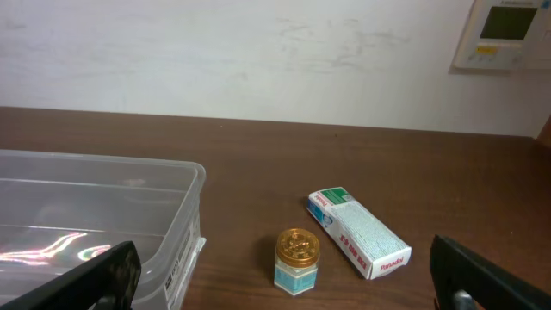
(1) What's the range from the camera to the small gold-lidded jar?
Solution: Approx. 24.8 cm.
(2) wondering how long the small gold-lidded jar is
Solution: Approx. 6.0 cm.
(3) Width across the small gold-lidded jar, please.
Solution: Approx. 3.7 cm.
